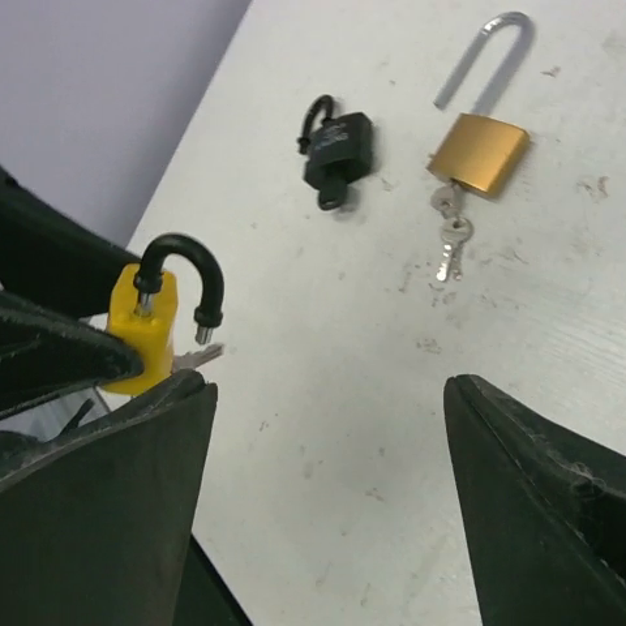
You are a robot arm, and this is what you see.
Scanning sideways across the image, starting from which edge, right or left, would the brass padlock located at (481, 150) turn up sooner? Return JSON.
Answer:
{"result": "right"}
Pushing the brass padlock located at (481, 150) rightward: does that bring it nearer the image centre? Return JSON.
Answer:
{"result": "no"}
